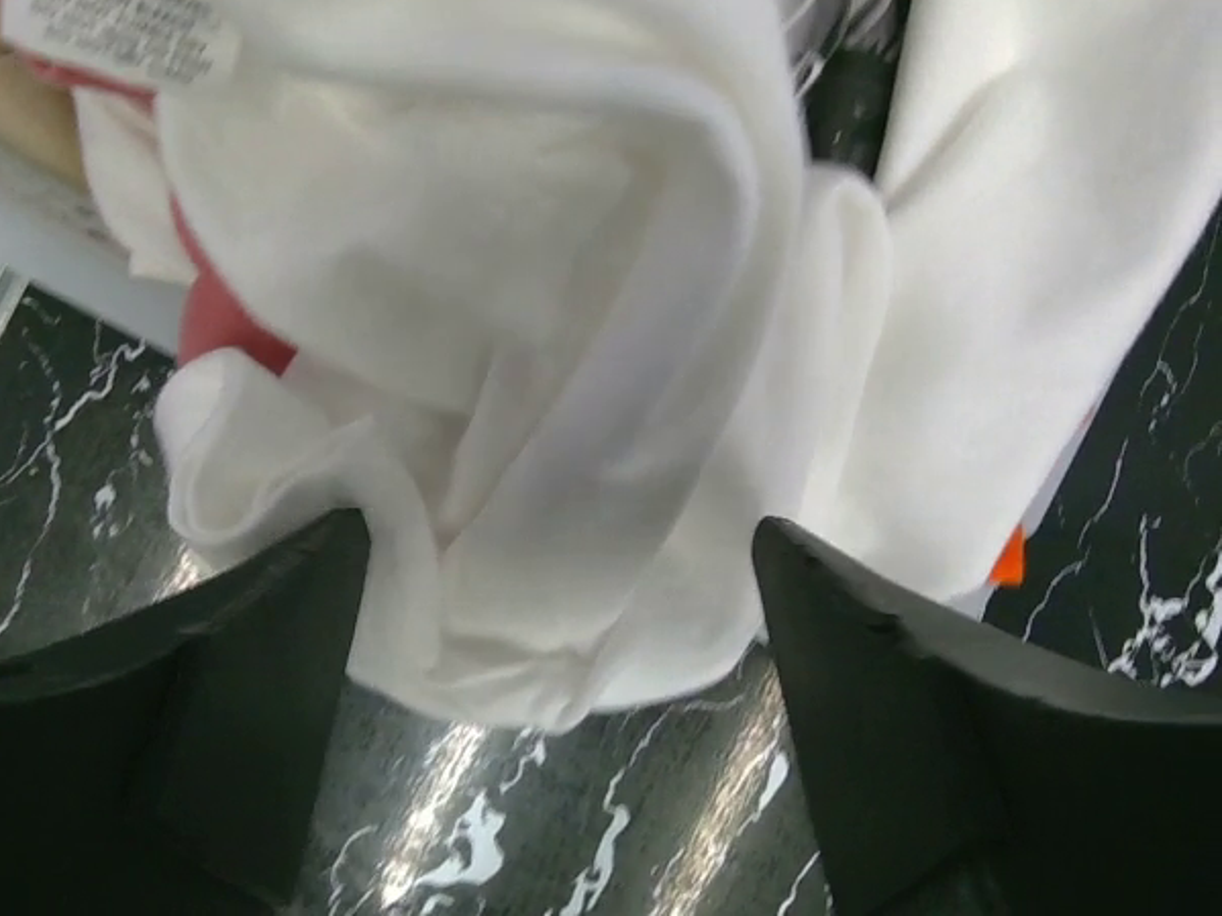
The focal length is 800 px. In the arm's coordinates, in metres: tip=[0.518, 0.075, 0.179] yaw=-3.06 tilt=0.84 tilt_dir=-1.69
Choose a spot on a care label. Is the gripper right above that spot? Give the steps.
Care label: pixel (121, 9)
Going straight down, the gripper lands at: (562, 536)
Offset right in the picture ≈ -0.069 m
Offset up in the picture ≈ 0.081 m
Picture right, in the arm's axes = (cos(yaw), sin(yaw)) = (cos(-3.06), sin(-3.06)) = (-0.997, -0.082)
Picture up, in the arm's axes = (-sin(yaw), cos(yaw)) = (0.082, -0.997)
Move = offset right × picture right + offset up × picture up = -0.069 × (-0.997, -0.082) + 0.081 × (0.082, -0.997) = (0.075, -0.075) m
Goal = tip + move = (0.518, 0.075) + (0.075, -0.075) = (0.593, 0.000) m
Distance to move = √(0.075² + (-0.075)²) = 0.106 m
Lined up (within 0.02 m)? 0.106 ≥ 0.02, so no
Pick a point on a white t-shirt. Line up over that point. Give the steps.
White t-shirt: pixel (529, 345)
Going straight down, the gripper lands at: (562, 536)
Offset right in the picture ≈ -0.008 m
Offset up in the picture ≈ 0.035 m
Picture right, in the arm's axes = (cos(yaw), sin(yaw)) = (cos(-3.06), sin(-3.06)) = (-0.997, -0.082)
Picture up, in the arm's axes = (-sin(yaw), cos(yaw)) = (0.082, -0.997)
Move = offset right × picture right + offset up × picture up = -0.008 × (-0.997, -0.082) + 0.035 × (0.082, -0.997) = (0.011, -0.034) m
Goal = tip + move = (0.518, 0.075) + (0.011, -0.034) = (0.529, 0.041) m
Distance to move = √(0.011² + (-0.034)²) = 0.036 m
Lined up before moving (within 0.02 m)? 0.036 ≥ 0.02, so no
